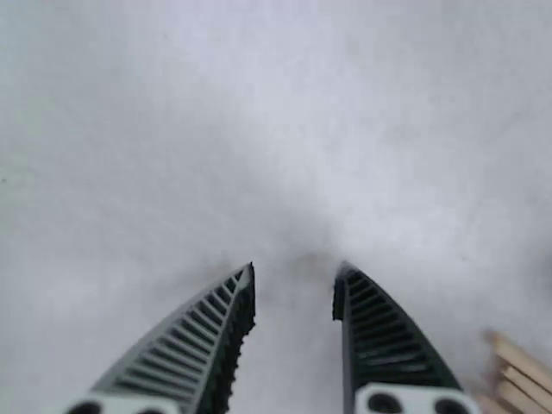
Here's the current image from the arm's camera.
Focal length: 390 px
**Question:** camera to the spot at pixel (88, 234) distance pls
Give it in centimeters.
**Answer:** ~11.0 centimeters.

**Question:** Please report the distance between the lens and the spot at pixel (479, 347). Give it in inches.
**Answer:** ~4.6 inches.

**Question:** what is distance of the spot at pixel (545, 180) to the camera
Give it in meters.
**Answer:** ~0.106 meters.

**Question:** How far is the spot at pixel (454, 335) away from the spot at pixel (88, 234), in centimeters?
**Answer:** ~11.0 centimeters.

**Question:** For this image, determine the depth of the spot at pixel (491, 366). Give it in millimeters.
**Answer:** ~119 millimeters.

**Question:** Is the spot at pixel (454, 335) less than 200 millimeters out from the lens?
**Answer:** Yes.

